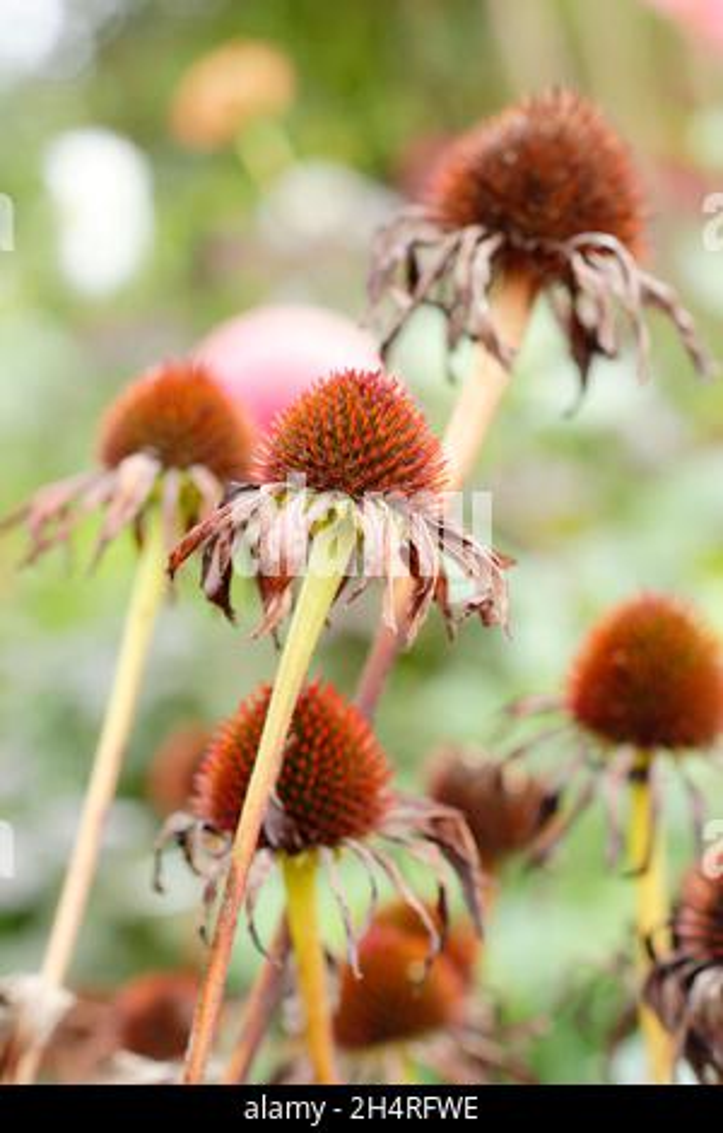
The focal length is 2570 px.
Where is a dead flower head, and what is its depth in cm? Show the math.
Position in the image: (528, 232)
Edge pixels: (384, 230), (642, 242)
Apparent size = √((642 - 384)² + (242 - 230)²) = 258 px
True size ≈ 4.3 cm
Distance = focal length × true size / apparent size = 2570 × 4.3 / 258 = 42.8 cm
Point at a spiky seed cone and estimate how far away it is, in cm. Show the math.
Position in the image: (543, 177)
Edge pixels: (437, 172), (637, 179)
Apparent size = √((637 - 437)² + (179 - 172)²) = 200 px
True size ≈ 3.3 cm
Distance = focal length × true size / apparent size = 2570 × 3.3 / 200 = 42.4 cm
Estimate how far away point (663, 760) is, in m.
0.437
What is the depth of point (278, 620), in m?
0.340
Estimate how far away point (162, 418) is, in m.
0.430
